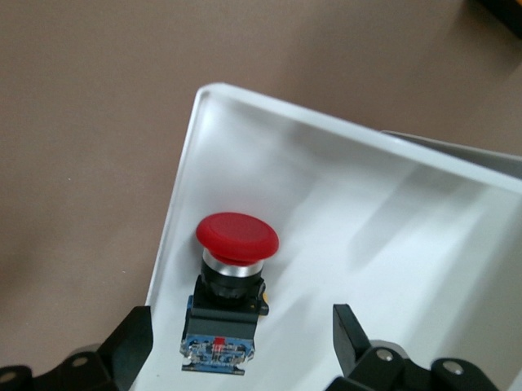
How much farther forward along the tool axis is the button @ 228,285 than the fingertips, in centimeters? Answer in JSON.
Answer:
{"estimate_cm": 2.7}
